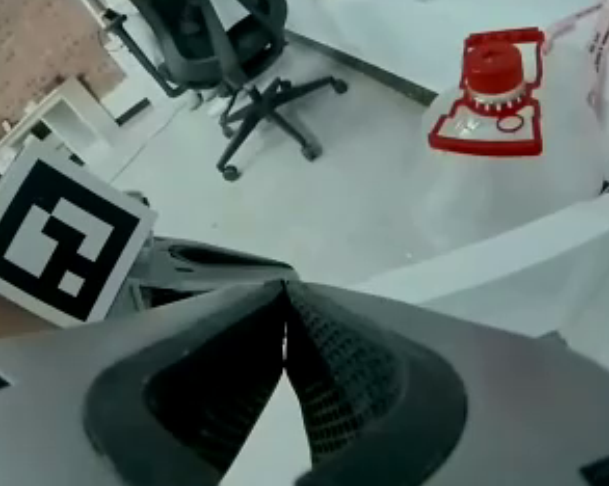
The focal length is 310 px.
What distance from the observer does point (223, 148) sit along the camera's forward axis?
148.7cm

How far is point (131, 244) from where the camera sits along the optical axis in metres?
0.125

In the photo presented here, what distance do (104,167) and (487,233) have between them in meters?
2.730

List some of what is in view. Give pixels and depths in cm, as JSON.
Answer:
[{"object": "floor", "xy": [248, 206], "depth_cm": 115.2}]

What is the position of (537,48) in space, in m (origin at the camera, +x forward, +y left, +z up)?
(0.279, -0.287, 0.208)

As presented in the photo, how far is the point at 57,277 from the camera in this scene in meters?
0.110

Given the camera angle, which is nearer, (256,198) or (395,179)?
(395,179)

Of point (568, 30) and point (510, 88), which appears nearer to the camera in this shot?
point (510, 88)

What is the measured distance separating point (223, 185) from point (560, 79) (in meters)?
1.215

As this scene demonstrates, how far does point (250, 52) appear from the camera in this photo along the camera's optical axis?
0.850m

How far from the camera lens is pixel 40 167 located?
9.9cm

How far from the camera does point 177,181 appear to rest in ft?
4.995

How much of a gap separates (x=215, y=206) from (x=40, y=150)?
118.6cm

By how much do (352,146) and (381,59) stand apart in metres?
0.366

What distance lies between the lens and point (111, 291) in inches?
4.83

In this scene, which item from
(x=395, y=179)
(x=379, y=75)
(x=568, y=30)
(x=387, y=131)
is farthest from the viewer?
(x=379, y=75)

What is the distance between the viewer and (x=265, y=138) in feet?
4.453

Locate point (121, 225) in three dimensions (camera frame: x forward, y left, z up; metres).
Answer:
(0.121, 0.075, 0.004)
